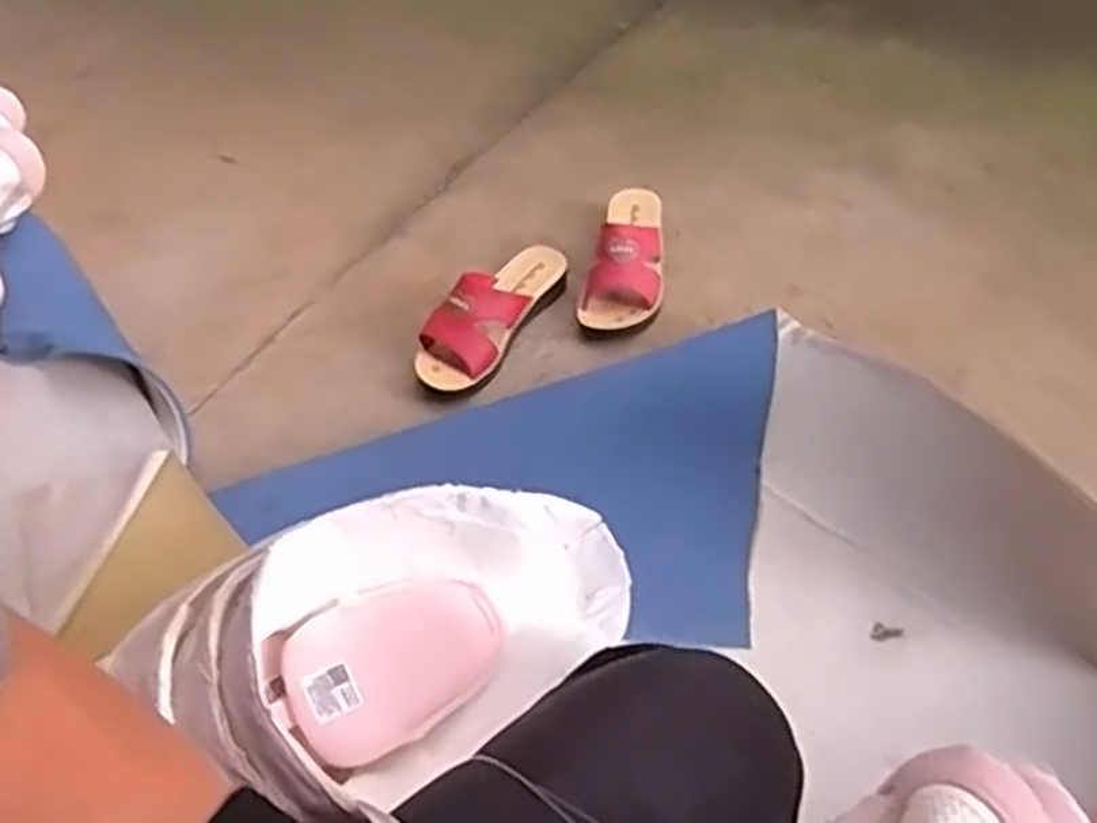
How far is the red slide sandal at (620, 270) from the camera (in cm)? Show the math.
Opposite edges: (650, 189), (604, 335)
Actual span ≈ 17.4 cm
Span in pixels = √((650 − 604)² + (335 − 189)²) = 153 px
Focal length ≈ 980 px
Distance from the camera = focal length × actual span ÷ span in pixels = 980 × 17.4 ÷ 153 = 111.5 cm
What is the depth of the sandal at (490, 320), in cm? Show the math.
Opposite edges: (541, 244), (429, 389)
Actual span ≈ 20.0 cm
Span in pixels = √((541 − 429)² + (389 − 244)²) = 183 px
Distance from the camera = focal length × actual span ÷ span in pixels = 980 × 20.0 ÷ 183 = 107.1 cm
